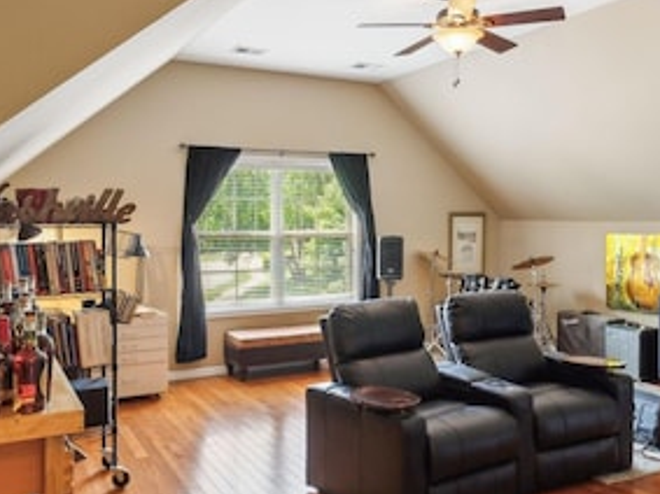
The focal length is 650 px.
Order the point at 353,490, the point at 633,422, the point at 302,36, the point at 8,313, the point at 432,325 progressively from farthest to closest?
the point at 432,325 > the point at 302,36 > the point at 633,422 > the point at 353,490 > the point at 8,313

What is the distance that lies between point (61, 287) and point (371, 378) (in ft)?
5.82

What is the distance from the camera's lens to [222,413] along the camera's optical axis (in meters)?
5.12

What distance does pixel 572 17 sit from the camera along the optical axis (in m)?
4.67

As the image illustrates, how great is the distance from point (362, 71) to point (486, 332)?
10.7 ft

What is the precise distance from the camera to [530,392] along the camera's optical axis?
3.57 m

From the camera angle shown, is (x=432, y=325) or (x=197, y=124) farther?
(x=432, y=325)

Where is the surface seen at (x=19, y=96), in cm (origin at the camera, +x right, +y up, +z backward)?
(-75, 37, -157)

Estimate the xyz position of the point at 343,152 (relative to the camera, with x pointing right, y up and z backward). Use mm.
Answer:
(147, 1009, -6875)

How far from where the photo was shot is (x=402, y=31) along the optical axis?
195 inches

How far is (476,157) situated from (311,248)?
6.76ft

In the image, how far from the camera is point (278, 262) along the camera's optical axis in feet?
22.2

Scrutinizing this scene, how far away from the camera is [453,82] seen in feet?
20.1

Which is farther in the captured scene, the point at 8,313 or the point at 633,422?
the point at 633,422

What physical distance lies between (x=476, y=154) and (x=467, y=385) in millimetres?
3922

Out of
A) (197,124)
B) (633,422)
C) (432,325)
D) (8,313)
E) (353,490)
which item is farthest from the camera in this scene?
(432,325)

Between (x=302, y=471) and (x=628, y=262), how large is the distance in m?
4.22

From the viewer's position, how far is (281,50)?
5.57 meters

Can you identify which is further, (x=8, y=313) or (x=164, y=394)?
(x=164, y=394)

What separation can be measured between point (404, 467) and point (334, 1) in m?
2.95

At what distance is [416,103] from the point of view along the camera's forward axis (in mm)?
6863

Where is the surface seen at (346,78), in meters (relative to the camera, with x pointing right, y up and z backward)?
(0.17, 1.75, -6.68)

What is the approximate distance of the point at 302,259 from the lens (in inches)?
272
